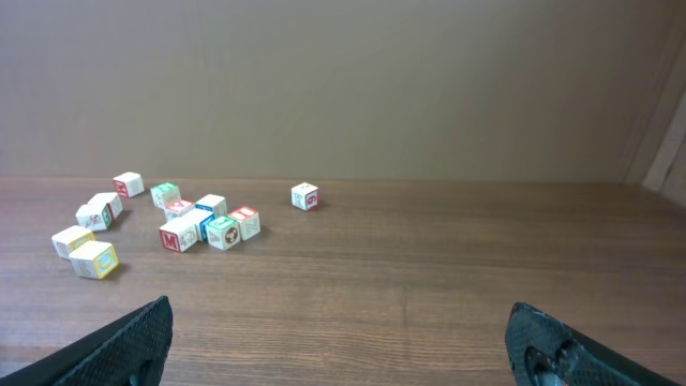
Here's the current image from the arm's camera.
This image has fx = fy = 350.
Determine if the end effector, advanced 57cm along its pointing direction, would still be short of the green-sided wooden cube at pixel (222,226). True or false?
false
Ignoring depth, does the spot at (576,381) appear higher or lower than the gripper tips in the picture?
lower
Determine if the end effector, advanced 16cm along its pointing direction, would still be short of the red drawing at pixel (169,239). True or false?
true
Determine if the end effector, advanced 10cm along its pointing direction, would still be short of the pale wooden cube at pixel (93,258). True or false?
true
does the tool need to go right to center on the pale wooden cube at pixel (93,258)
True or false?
false
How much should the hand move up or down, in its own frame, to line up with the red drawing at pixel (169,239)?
16.0cm down
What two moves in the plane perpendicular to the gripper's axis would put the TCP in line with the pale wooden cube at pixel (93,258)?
26.9cm left; 15.0cm down
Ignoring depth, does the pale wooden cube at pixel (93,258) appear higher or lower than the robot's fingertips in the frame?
higher
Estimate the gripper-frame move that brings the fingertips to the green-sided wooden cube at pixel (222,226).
14.7cm left; 14.6cm down; 30.0cm forward
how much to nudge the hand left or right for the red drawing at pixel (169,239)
21.2cm left
